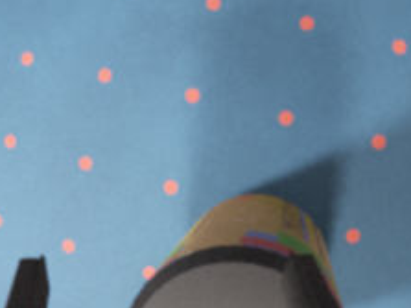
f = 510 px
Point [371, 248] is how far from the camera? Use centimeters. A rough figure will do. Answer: About 25 centimeters.
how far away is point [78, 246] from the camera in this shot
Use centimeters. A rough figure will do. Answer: 27 centimeters.
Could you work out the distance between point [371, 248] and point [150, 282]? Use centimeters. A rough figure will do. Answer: Roughly 14 centimeters in a straight line.
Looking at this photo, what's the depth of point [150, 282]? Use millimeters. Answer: Close to 154 millimeters.
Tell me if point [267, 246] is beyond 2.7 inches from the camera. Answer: Yes
